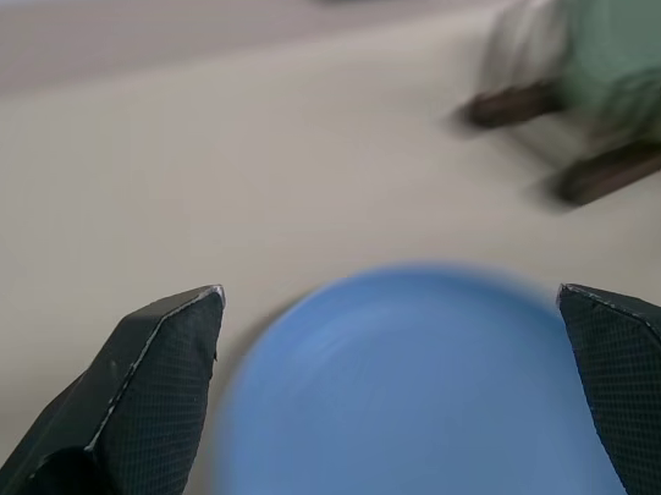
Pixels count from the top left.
Please identify which of the spot at column 450, row 137 and the spot at column 403, row 348 is nearest the camera. Answer: spot at column 403, row 348
How far off is the spot at column 450, row 137 from the spot at column 326, row 458? (Unit: m) Answer: 0.272
Please verify whether the lens is less than 0.8 m from the spot at column 584, row 5. Return a boolean. Answer: True
checking depth order, the spot at column 182, row 318 or the spot at column 326, row 458 nearer the camera? Answer: spot at column 182, row 318
What's the depth to the spot at column 276, row 478? (Unit: m) Answer: 0.179
What's the distance from my viewpoint to the spot at column 339, row 339? (Unit: m) Answer: 0.228
